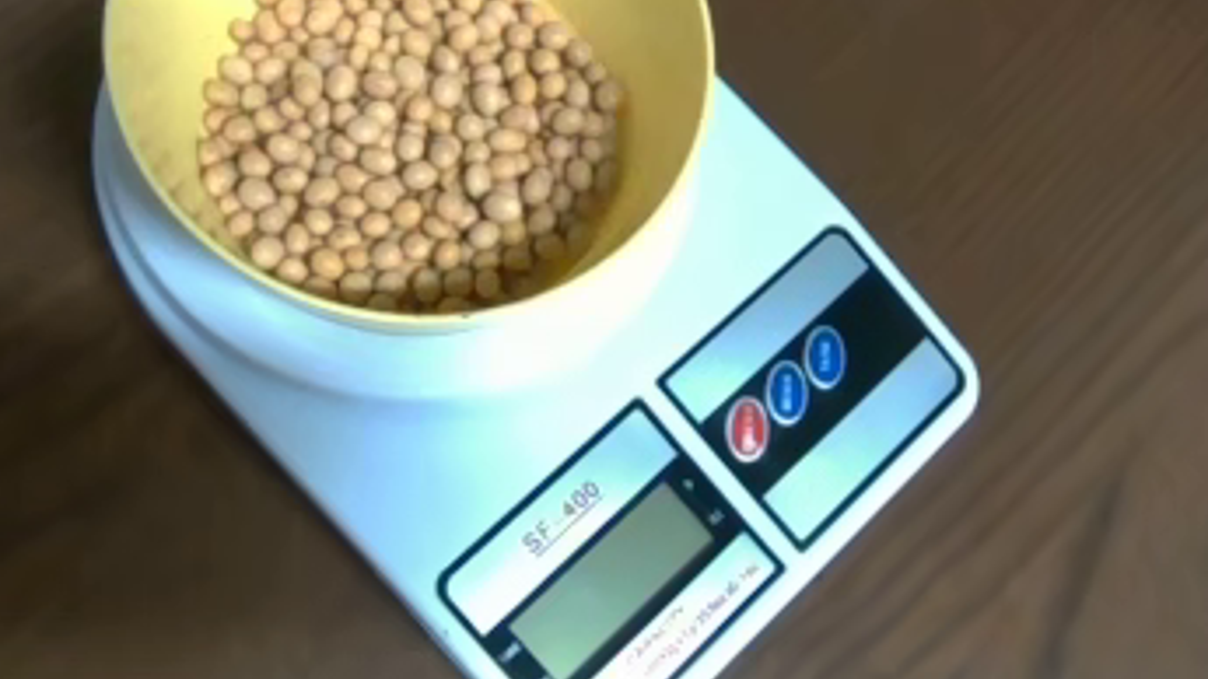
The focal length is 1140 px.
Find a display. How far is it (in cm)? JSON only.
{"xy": [614, 579], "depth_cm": 26.8}
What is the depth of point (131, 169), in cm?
25.1
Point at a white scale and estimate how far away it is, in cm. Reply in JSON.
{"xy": [596, 481], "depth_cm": 27.1}
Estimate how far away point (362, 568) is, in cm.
27.9
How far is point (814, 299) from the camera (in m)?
0.291
